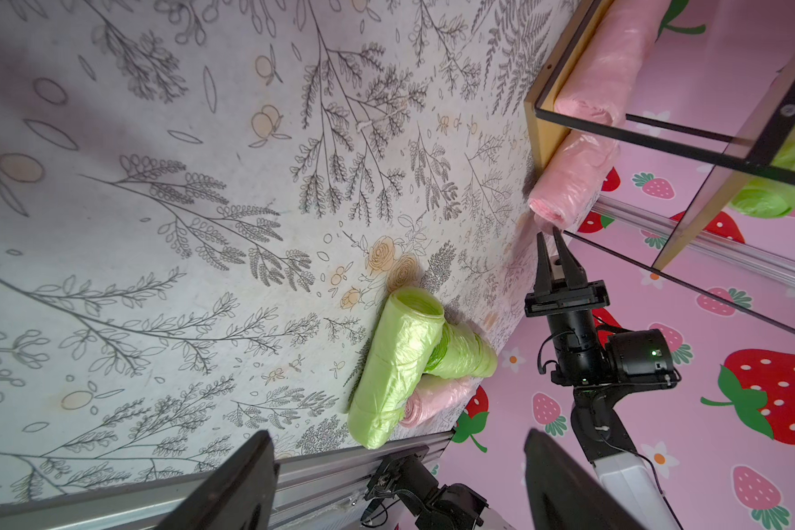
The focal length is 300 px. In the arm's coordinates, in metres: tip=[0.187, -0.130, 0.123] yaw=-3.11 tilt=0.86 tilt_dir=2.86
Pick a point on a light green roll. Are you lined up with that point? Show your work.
Light green roll: at (411, 322)
Spot straight below the gripper: (242, 276)
Gap right in the picture ≈ 0.088 m
Gap up in the picture ≈ -0.082 m
Picture right, in the arm's axes = (cos(yaw), sin(yaw)) = (cos(-3.11), sin(-3.11)) = (-1.000, -0.032)
Picture up, in the arm's axes = (-sin(yaw), cos(yaw)) = (0.032, -1.000)
Move = gap right × picture right + gap up × picture up = 0.088 × (-1.000, -0.032) + (-0.082) × (0.032, -1.000) = (-0.091, 0.079) m
Target = tip + move = (0.187, -0.130) + (-0.091, 0.079) = (0.096, -0.051) m
Distance to move = √((-0.091)² + 0.079²) = 0.121 m
Lined up (within 0.02 m)? 0.121 ≥ 0.02, so no
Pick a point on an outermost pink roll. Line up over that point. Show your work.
Outermost pink roll: at (564, 193)
Spot straight below the gripper: (242, 276)
Gap right in the picture ≈ 0.332 m
Gap up in the picture ≈ -0.065 m (as if seen from straight overhead; perspective puts the point's pixel above the landing spot)
Picture right, in the arm's axes = (cos(yaw), sin(yaw)) = (cos(-3.11), sin(-3.11)) = (-1.000, -0.032)
Picture up, in the arm's axes = (-sin(yaw), cos(yaw)) = (0.032, -1.000)
Move = gap right × picture right + gap up × picture up = 0.332 × (-1.000, -0.032) + (-0.065) × (0.032, -1.000) = (-0.334, 0.054) m
Target = tip + move = (0.187, -0.130) + (-0.334, 0.054) = (-0.147, -0.076) m
Distance to move = √((-0.334)² + 0.054²) = 0.338 m
Lined up already (within 0.02 m)? 0.338 ≥ 0.02, so no
